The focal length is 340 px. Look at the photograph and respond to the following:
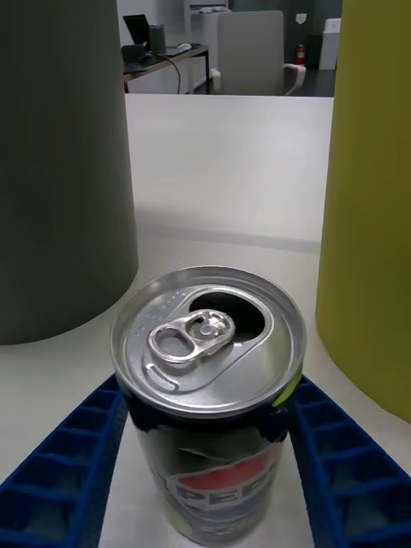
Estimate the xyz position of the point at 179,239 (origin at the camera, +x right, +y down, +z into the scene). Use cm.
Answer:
(-2.1, -3.6, 32.2)

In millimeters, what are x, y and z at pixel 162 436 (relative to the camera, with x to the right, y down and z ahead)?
(-11, 43, 91)

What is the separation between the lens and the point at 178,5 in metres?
3.054

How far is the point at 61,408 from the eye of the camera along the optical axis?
186 mm

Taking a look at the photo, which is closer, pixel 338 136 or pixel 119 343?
pixel 119 343

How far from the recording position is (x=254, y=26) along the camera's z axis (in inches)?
77.46

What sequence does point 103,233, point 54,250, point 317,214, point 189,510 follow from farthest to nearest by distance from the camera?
point 317,214 > point 103,233 > point 54,250 > point 189,510

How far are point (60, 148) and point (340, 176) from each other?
138 mm

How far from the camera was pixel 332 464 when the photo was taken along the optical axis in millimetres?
89

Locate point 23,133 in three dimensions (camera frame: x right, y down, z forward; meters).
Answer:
(-0.084, -0.067, 0.156)

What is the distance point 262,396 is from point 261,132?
56.6 cm

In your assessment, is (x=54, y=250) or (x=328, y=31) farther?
(x=328, y=31)

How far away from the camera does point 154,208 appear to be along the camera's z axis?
0.376 meters

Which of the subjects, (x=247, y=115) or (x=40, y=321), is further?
(x=247, y=115)

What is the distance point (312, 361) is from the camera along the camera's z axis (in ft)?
0.666

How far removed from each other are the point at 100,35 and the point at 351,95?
13.0 cm

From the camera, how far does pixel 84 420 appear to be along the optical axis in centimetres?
10.9

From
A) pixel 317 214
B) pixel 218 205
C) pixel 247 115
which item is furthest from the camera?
pixel 247 115

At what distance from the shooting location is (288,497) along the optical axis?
0.147 meters

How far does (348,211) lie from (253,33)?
7.658ft

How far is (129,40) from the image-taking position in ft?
7.718

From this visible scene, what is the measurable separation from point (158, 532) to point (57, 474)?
0.075 m
